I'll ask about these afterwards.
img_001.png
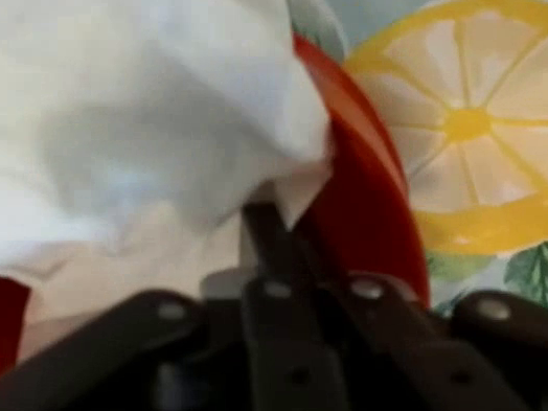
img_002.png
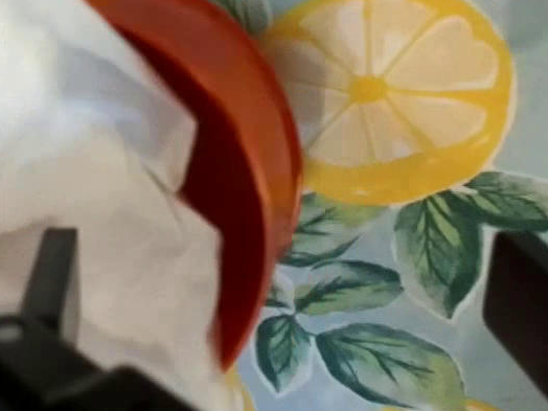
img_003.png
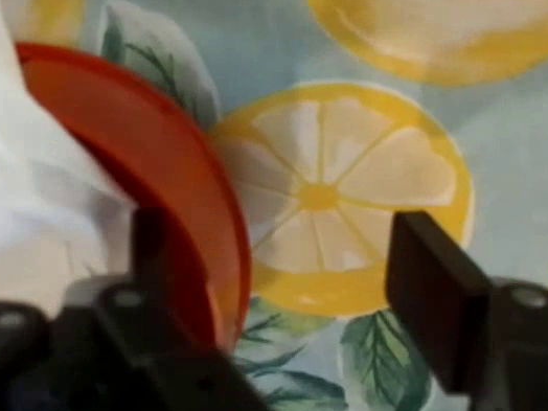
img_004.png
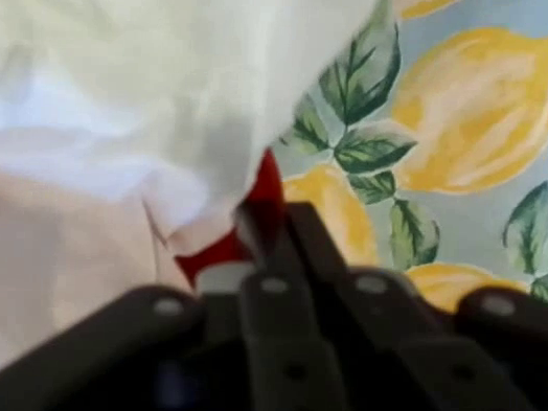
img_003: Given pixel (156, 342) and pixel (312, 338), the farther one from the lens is pixel (312, 338).
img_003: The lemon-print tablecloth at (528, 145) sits 21.9 centimetres from the camera.
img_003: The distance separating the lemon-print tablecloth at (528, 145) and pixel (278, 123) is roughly 6.6 centimetres.
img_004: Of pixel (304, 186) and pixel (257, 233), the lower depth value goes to pixel (257, 233).
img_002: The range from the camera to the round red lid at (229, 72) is 20.0 centimetres.
